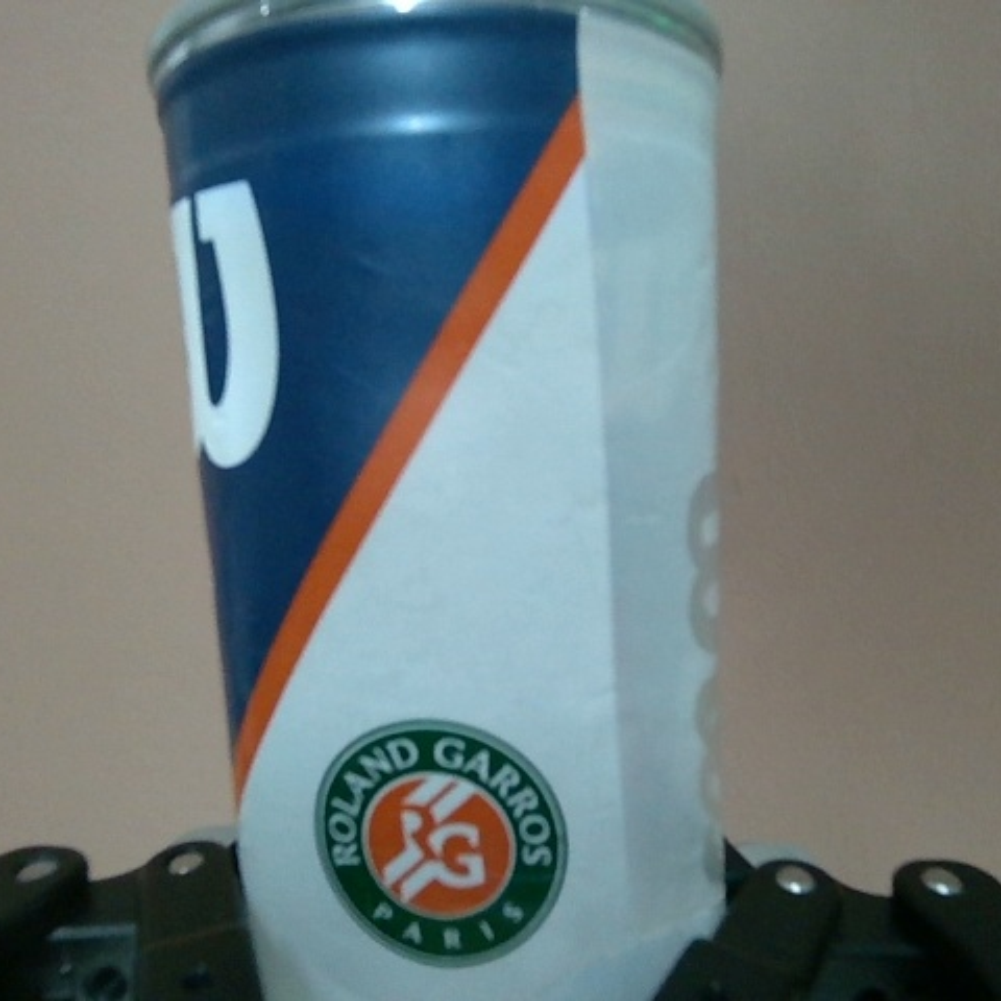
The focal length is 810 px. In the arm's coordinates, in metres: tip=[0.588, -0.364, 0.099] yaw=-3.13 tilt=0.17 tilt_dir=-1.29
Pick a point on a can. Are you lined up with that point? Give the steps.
Can: at (443, 203)
Where the gripper would land: (497, 815)
Offset right in the picture ≈ 0.006 m, after correcting for the viewing angle (in raw pixels, the point is left of the landing spot)
Offset up in the picture ≈ 0.085 m
Picture right, in the arm's axes = (cos(yaw), sin(yaw)) = (cos(-3.13), sin(-3.13)) = (-1.000, -0.012)
Picture up, in the arm's axes = (-sin(yaw), cos(yaw)) = (0.012, -1.000)
Move = offset right × picture right + offset up × picture up = 0.006 × (-1.000, -0.012) + 0.085 × (0.012, -1.000) = (-0.005, -0.085) m
New position = tip + move = (0.588, -0.364) + (-0.005, -0.085) = (0.583, -0.449) m
Length of the move = √((-0.005)² + (-0.085)²) = 0.085 m
Lined up (within 0.02 m)? 0.085 ≥ 0.02, so no
